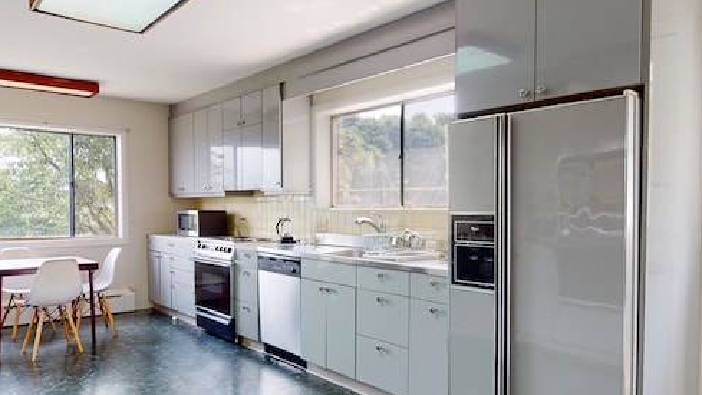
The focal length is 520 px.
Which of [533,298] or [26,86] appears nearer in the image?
[533,298]

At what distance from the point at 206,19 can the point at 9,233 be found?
3.55 meters

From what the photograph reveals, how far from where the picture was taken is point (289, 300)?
385 cm

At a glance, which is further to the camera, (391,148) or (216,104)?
(216,104)

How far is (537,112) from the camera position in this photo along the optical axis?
2201 millimetres

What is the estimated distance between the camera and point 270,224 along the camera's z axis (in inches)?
205

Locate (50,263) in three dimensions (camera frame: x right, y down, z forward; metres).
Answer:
(-2.40, 0.53, 4.08)

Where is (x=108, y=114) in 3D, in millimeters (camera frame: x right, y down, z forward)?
(-2769, -946, 5919)

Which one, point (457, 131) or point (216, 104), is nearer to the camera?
point (457, 131)

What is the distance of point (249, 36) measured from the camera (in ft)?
12.5

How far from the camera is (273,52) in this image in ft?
13.8

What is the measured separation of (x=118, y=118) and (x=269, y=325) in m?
3.40

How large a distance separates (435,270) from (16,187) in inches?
187

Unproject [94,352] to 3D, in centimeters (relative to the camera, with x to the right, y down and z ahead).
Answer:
(-213, 129, 421)

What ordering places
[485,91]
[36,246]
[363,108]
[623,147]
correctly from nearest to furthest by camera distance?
1. [623,147]
2. [485,91]
3. [363,108]
4. [36,246]

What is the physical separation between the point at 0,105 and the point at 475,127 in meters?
5.00

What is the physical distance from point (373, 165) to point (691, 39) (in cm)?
235

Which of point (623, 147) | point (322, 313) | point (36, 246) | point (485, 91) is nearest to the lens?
point (623, 147)

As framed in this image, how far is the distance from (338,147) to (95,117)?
3.04 m

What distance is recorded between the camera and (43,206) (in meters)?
5.53

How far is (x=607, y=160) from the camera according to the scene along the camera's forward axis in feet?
6.54

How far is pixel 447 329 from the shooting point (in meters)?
2.67

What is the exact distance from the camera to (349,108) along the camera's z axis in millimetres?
4379
